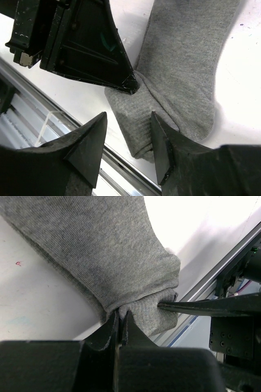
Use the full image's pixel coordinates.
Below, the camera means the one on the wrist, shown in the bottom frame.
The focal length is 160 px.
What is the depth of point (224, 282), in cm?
29.7
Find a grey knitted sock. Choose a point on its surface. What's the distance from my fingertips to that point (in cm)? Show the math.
Where the fingertips would meet: at (123, 314), depth ≈ 14.9 cm
Grey knitted sock: at (110, 249), depth ≈ 12.1 cm
Ahead = object depth − fingertip depth = 12.1 − 14.9 = -2.8 cm
Right of the fingertips ≈ -0.9 cm
Down from the fingertips ≈ -5.2 cm
Straight-line distance = √(ahead² + right² + down²) = √((-2.8)² + (-0.9)² + (-5.2)²) = 6.0 cm
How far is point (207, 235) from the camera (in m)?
0.207
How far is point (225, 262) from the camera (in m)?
0.282
